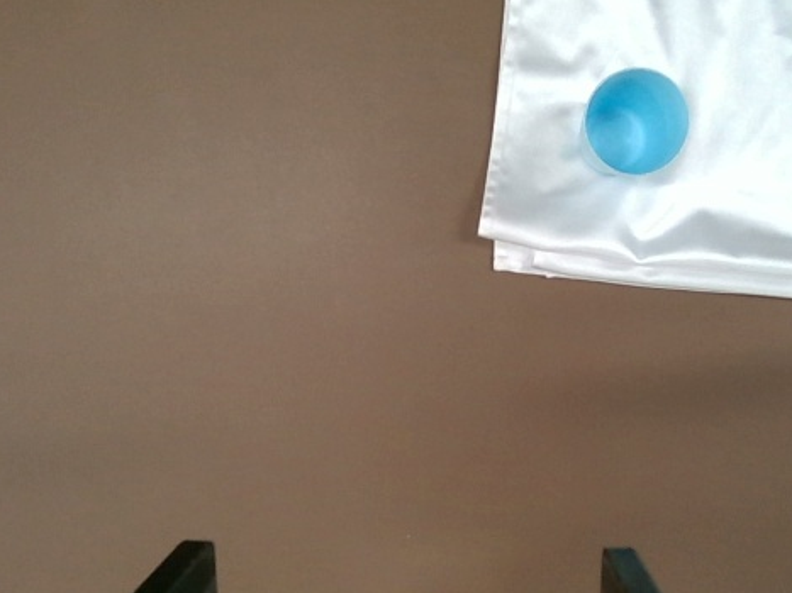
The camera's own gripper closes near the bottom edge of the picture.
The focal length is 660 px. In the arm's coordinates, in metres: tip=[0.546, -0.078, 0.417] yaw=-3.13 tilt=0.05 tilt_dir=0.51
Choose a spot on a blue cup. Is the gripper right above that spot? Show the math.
Blue cup: pixel (636, 114)
Where the gripper would land: (460, 346)
Gap right in the image ≈ 0.134 m
Gap up in the image ≈ 0.178 m
Image right, in the arm's axes = (cos(yaw), sin(yaw)) = (cos(-3.13), sin(-3.13)) = (-1.000, -0.012)
Image up, in the arm's axes = (-sin(yaw), cos(yaw)) = (0.012, -1.000)
Move = gap right × image right + gap up × image up = 0.134 × (-1.000, -0.012) + 0.178 × (0.012, -1.000) = (-0.132, -0.180) m
Target = tip + move = (0.546, -0.078) + (-0.132, -0.180) = (0.414, -0.258) m
Length of the move = √((-0.132)² + (-0.180)²) = 0.223 m
Lined up (within 0.02 m)? 0.223 ≥ 0.02, so no
